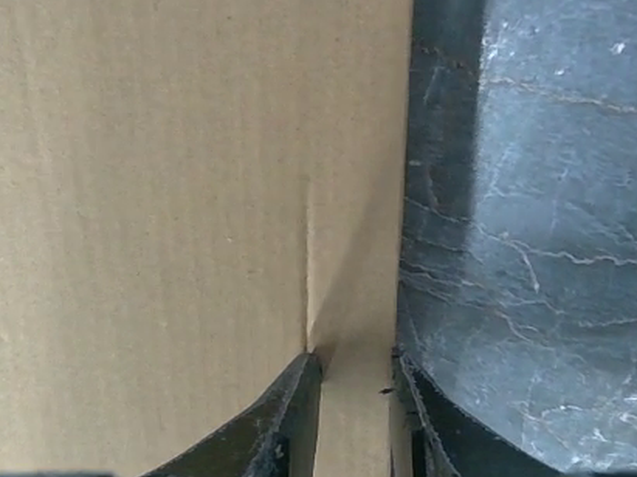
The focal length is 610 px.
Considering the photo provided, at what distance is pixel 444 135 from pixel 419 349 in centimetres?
6.1

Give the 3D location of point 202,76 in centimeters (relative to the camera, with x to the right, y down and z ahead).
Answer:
(-2.5, -3.5, 13.8)

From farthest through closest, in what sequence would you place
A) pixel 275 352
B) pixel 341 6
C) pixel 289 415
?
pixel 275 352 > pixel 341 6 > pixel 289 415

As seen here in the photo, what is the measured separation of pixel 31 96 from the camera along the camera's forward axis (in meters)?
0.139

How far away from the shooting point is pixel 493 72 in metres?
0.143

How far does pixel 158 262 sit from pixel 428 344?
0.077 meters

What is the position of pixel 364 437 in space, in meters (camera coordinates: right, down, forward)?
(0.013, 0.055, 0.163)

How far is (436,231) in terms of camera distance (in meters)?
0.160

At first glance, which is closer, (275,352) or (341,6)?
(341,6)

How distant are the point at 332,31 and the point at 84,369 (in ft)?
0.338

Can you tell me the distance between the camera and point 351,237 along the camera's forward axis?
146 millimetres

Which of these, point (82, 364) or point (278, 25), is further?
point (82, 364)

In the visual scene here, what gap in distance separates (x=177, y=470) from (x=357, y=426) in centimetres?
9.0

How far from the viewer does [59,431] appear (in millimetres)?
162

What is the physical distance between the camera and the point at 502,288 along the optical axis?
0.154m

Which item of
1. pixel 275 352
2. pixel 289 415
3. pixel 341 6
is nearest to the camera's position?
pixel 289 415

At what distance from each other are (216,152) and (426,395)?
0.239 ft

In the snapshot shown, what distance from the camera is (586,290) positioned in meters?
0.142

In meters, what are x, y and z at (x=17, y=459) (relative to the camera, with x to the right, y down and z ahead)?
(-0.082, 0.061, 0.166)

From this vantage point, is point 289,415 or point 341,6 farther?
point 341,6

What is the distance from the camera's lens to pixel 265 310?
0.498 feet

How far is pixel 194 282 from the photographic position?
0.494ft

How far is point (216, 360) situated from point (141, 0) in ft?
0.280
